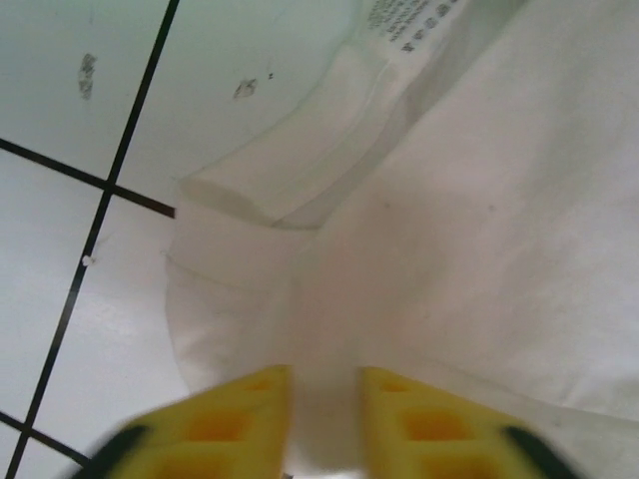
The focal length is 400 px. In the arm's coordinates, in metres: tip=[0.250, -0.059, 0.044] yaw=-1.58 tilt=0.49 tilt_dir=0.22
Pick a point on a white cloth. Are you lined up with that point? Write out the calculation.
White cloth: pixel (449, 200)
Where the gripper would land: (331, 360)
Error right in the image ≈ 0.036 m
Error up in the image ≈ 0.047 m
Image right, in the arm's axes = (cos(yaw), sin(yaw)) = (cos(-1.58), sin(-1.58)) = (-0.009, -1.000)
Image up, in the arm's axes = (-sin(yaw), cos(yaw)) = (1.000, -0.009)
Move = error right · image right + error up · image up = 0.036 · (-0.009, -1.000) + 0.047 · (1.000, -0.009) = (0.047, -0.036) m
New position = tip + move = (0.250, -0.059) + (0.047, -0.036) = (0.297, -0.095) m
Distance to move = √(0.047² + (-0.036)²) = 0.059 m
Lined up (within 0.02 m)? 0.059 ≥ 0.02, so no
